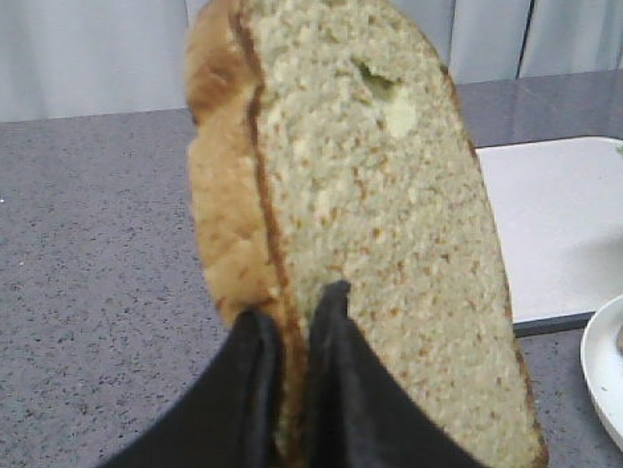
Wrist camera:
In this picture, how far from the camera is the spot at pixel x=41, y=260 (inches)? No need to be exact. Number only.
19

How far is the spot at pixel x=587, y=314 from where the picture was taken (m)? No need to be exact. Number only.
0.41

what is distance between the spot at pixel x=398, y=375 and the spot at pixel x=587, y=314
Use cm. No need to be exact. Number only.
31

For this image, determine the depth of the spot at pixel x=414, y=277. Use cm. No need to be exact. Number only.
16

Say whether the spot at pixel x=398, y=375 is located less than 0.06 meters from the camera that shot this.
no

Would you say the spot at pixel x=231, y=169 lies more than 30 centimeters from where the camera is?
no

